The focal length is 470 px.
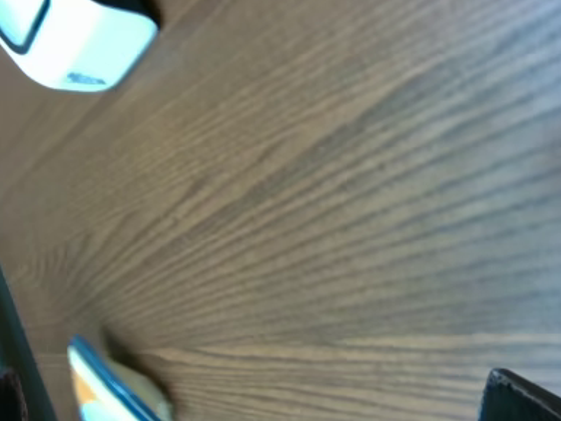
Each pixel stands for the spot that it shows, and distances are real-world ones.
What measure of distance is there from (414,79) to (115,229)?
0.288m

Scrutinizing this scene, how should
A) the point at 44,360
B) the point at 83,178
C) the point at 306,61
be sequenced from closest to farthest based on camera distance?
the point at 306,61
the point at 83,178
the point at 44,360

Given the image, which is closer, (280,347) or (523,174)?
(523,174)

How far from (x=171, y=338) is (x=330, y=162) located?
0.227 metres

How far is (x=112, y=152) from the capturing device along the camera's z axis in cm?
37.7

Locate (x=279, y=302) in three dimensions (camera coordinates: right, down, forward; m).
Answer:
(-0.001, 0.058, 0.299)

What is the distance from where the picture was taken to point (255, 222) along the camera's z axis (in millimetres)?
294

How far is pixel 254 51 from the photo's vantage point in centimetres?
26.3

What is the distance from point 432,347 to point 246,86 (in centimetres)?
17.2

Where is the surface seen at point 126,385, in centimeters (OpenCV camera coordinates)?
(-13.7, 15.5, 40.6)

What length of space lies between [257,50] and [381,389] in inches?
7.87

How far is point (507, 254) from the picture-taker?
0.205 metres

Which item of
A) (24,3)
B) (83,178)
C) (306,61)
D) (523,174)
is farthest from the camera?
(83,178)

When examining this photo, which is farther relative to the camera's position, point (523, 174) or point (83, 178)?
point (83, 178)

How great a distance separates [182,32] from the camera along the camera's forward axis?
294 mm

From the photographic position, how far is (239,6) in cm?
26.1

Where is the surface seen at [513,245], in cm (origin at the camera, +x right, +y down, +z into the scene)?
(9.7, 1.5, 20.2)

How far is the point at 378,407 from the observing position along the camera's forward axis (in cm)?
26.9

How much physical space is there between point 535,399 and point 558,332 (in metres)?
0.141

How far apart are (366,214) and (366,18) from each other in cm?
9.3

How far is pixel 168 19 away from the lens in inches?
11.81

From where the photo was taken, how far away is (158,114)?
329 mm

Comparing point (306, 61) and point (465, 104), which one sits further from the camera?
point (306, 61)
